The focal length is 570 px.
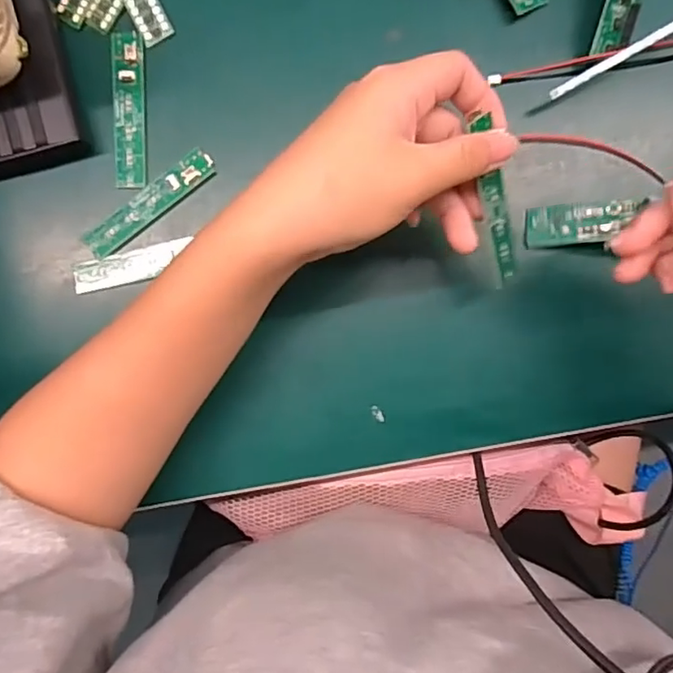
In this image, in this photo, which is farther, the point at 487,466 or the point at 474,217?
the point at 487,466

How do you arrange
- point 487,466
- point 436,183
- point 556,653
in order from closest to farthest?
point 436,183
point 556,653
point 487,466

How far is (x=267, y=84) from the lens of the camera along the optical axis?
1.079 ft

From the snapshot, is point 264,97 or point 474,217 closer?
point 474,217

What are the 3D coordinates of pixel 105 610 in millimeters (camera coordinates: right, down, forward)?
(-100, 118, 238)

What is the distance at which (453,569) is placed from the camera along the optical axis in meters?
0.338

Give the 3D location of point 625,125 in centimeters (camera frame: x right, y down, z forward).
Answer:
(16.3, -12.0, 34.1)

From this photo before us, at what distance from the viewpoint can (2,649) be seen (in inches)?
7.50

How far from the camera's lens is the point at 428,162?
0.234 meters

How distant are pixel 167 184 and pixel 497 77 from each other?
19.2cm

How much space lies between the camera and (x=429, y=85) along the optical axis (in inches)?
9.42

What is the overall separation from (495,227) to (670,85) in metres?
0.156

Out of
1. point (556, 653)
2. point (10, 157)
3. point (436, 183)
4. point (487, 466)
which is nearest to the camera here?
point (436, 183)

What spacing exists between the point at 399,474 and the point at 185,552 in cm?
21.8

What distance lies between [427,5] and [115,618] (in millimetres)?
353

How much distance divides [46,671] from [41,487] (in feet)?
0.259

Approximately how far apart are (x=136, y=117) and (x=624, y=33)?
271 mm

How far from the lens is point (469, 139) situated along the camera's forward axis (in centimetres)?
24.3

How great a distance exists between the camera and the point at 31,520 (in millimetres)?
228

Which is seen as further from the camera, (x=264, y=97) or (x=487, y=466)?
(x=487, y=466)

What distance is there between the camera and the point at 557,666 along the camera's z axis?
258 mm

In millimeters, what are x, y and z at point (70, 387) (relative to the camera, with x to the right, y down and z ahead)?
(-118, 23, 247)

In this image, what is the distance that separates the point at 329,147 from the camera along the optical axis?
227mm
